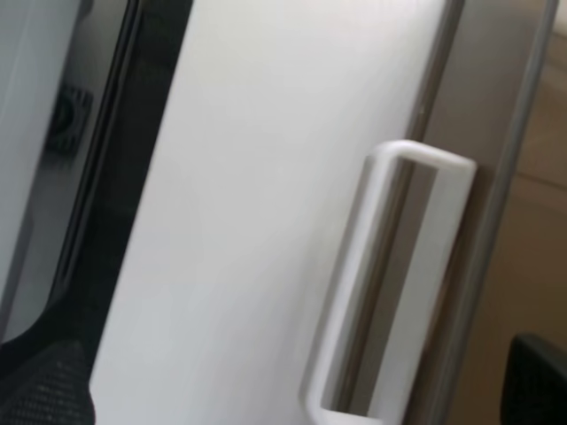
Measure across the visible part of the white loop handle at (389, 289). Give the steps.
Physical size ≈ 3.4 cm
Opposite edges: (334, 273), (434, 303)
Size in pixels = √((434 − 334)² + (303 − 273)²) = 104 px
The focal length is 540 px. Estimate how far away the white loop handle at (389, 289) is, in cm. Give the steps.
Depth = focal length × physical size ÷ size in pixels = 540 × 3.4 ÷ 104 = 17.7 cm
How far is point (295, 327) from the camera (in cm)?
25.2
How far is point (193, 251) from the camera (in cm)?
24.1
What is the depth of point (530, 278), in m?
0.270
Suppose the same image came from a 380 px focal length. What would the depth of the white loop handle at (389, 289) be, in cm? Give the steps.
Depth = focal length × physical size ÷ size in pixels = 380 × 3.4 ÷ 104 = 12.4 cm
